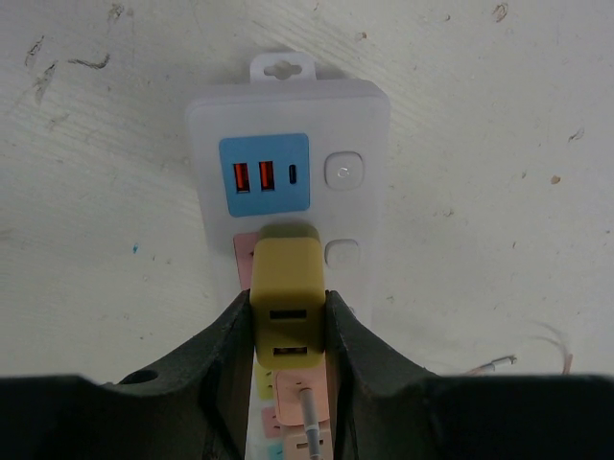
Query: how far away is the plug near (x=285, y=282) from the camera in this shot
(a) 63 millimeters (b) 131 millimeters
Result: (b)
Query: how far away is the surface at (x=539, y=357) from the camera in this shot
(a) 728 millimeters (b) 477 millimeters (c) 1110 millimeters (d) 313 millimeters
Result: (d)
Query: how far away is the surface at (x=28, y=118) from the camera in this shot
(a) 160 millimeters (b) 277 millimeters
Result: (a)
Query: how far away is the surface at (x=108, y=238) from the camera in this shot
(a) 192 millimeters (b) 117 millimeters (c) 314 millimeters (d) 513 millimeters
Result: (a)
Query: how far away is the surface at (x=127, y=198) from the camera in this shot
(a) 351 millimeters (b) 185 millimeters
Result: (b)
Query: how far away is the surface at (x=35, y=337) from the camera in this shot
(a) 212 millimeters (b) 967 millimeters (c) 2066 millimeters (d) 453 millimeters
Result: (a)
